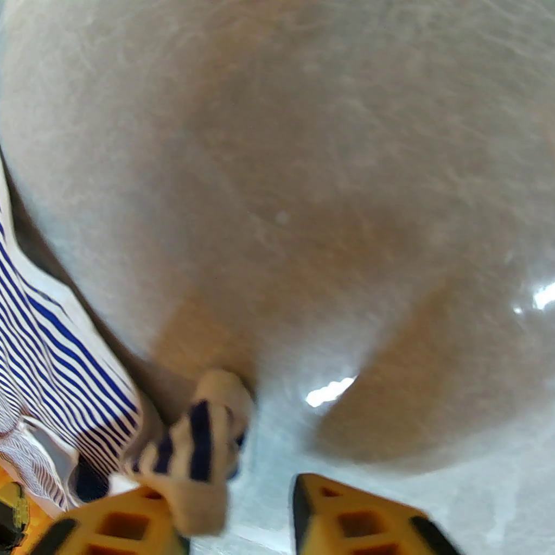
Prompt: How much further along its pointing direction must the tool tip go to reach the level of the striped garment at pixel x=11, y=339? [millimetres]
Response: 71 millimetres

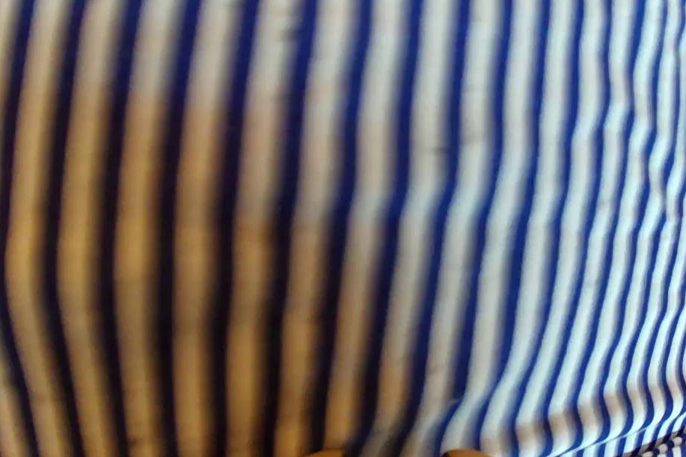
Prompt: How much further along its pointing direction must the tool tip go to reach the level of the striped cloth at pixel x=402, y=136? [millimetres]
Response: 22 millimetres

